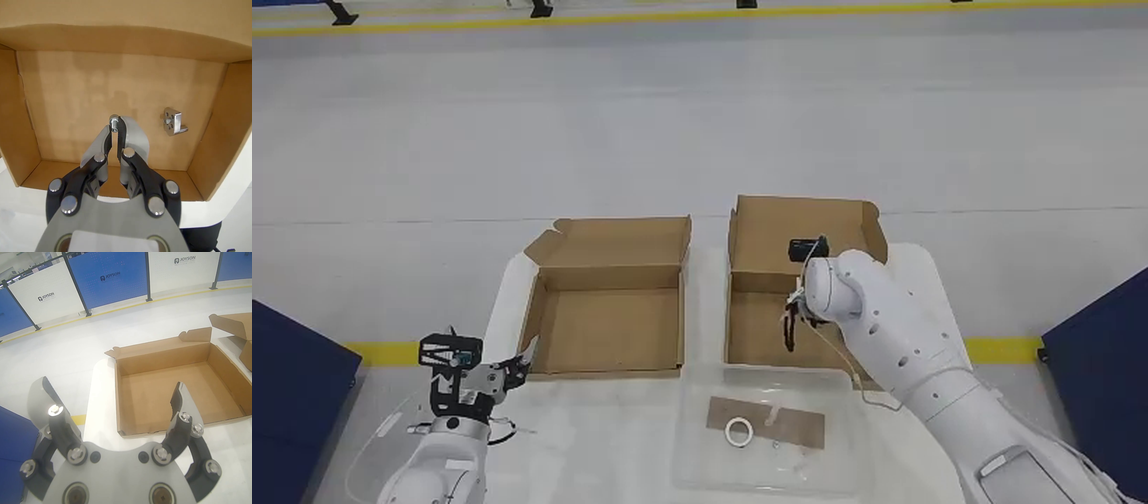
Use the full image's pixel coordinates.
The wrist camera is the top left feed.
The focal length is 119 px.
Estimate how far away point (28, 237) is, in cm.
25.9
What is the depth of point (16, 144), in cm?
17.0
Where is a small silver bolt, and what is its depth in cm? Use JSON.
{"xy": [114, 122], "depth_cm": 12.7}
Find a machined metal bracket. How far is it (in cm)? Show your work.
Position in the image: (172, 121)
Edges: (166, 107), (178, 133)
Size in the image = sqrt((178 - 166)**2 + (133 - 107)**2) = 29 px
Actual size ~ 4.3 cm
Depth = focal length * actual size / size in the image = 119 * 4.3 / 29 = 17.6 cm
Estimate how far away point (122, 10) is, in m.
0.091
